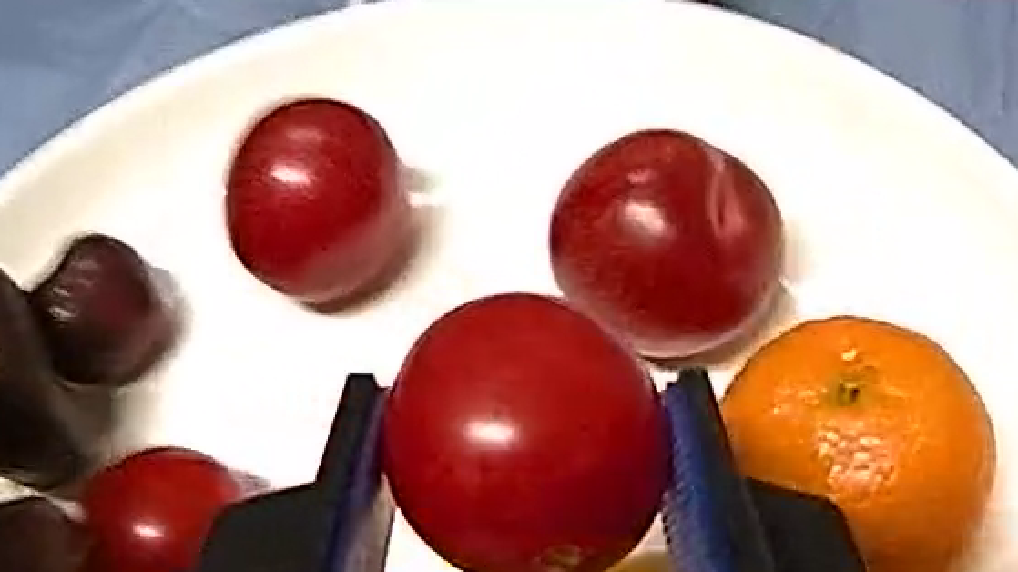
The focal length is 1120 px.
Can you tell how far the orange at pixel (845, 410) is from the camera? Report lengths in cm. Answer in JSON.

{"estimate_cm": 15.0}

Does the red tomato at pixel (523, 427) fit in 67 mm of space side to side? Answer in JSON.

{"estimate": true}

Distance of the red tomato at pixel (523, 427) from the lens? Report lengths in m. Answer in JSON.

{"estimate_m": 0.102}

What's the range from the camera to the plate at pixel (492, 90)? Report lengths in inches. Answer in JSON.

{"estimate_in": 9.5}

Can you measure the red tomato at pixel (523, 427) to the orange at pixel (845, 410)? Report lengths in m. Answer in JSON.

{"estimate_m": 0.067}

